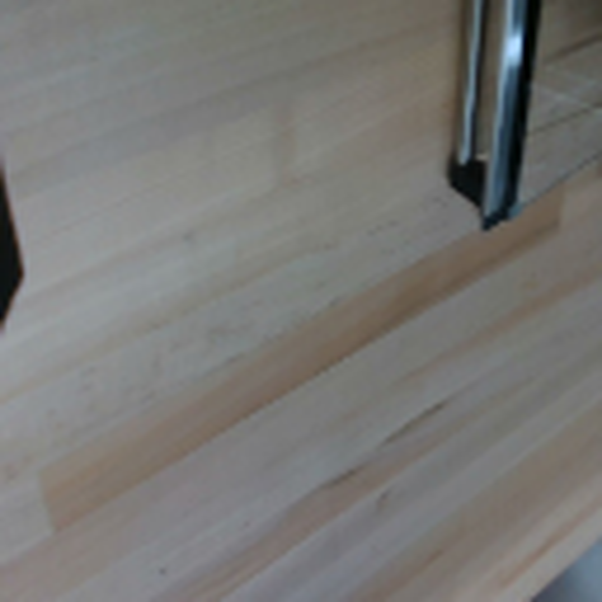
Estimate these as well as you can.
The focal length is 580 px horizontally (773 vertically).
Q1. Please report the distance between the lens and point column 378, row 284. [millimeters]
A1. 394 millimeters

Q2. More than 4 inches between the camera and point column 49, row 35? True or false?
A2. true

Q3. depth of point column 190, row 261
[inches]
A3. 12.5 inches

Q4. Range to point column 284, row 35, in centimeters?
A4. 30.1 centimeters

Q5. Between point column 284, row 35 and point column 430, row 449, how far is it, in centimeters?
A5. 29.6 centimeters

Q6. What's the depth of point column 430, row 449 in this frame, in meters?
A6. 0.490 meters

